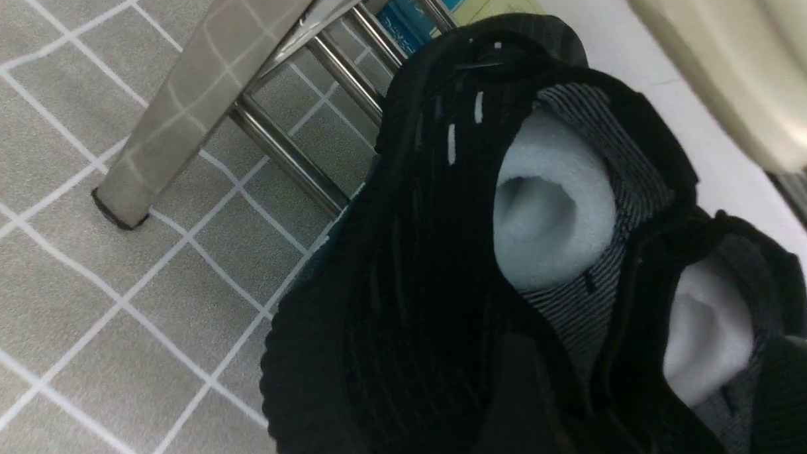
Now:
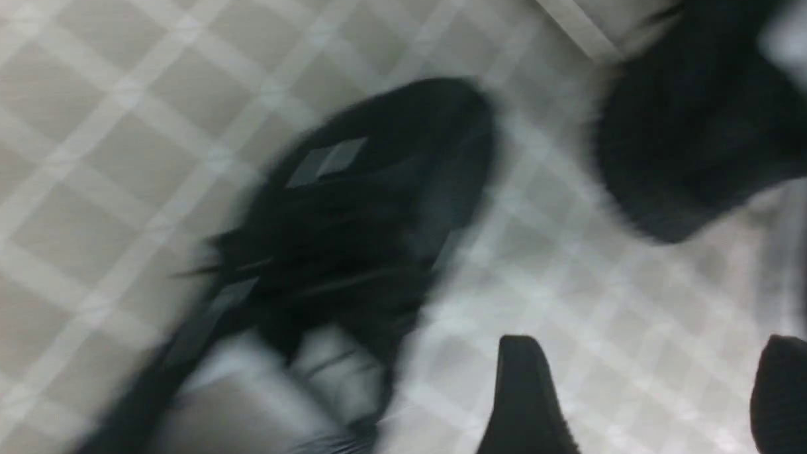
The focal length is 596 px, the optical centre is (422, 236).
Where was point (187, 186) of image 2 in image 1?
out of view
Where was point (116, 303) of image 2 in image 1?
out of view
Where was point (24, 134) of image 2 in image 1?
out of view
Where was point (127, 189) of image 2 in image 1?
out of view
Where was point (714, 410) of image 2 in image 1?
out of view
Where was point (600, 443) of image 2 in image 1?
out of view
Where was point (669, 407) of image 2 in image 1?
out of view
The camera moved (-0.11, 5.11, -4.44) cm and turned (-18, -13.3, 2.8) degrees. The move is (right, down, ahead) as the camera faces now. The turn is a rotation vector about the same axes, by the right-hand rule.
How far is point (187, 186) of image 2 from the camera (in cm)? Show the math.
Match in image 1: out of view, so can't triangulate
Estimated depth ≈ 26.8 cm
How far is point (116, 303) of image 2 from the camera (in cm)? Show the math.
Match in image 1: out of view, so can't triangulate
Estimated depth ≈ 24.9 cm
